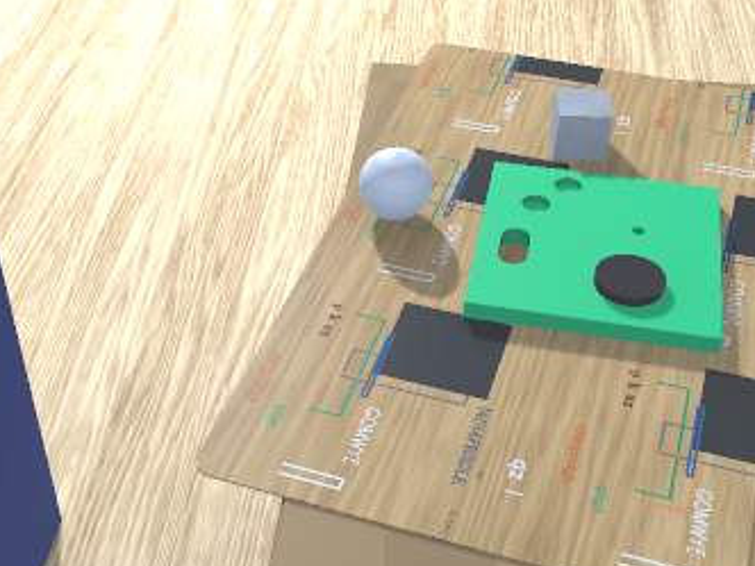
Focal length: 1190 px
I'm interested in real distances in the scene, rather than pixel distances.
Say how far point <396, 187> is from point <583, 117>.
149 millimetres
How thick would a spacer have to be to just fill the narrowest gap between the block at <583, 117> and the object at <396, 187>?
102 millimetres
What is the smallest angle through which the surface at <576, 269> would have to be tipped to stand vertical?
90 deg
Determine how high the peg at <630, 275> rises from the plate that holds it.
6 millimetres
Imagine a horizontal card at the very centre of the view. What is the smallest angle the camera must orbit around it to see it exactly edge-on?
40 deg
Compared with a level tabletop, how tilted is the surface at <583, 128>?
88 deg
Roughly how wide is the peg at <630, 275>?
41 millimetres
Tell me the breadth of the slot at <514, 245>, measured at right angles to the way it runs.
18 millimetres
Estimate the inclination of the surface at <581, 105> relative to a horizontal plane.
2 deg
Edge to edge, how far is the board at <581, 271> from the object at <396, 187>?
35 millimetres
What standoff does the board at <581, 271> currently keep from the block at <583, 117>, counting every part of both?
27 millimetres
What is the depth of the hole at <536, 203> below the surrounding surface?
5 millimetres
